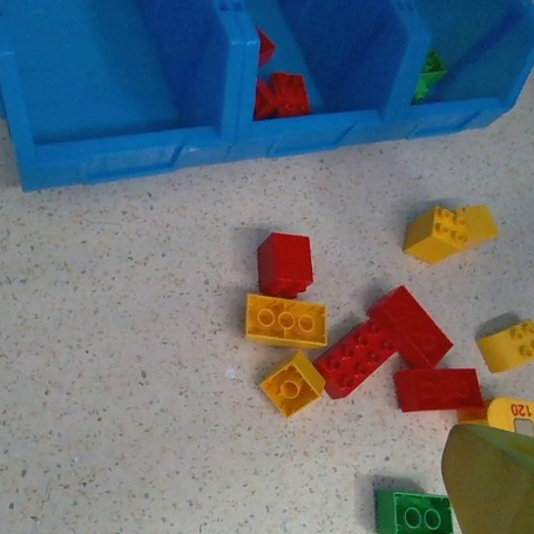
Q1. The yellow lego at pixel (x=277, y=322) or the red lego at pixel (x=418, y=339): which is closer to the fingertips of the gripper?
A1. The yellow lego.

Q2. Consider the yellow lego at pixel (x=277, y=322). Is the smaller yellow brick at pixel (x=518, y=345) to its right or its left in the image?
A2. Right.

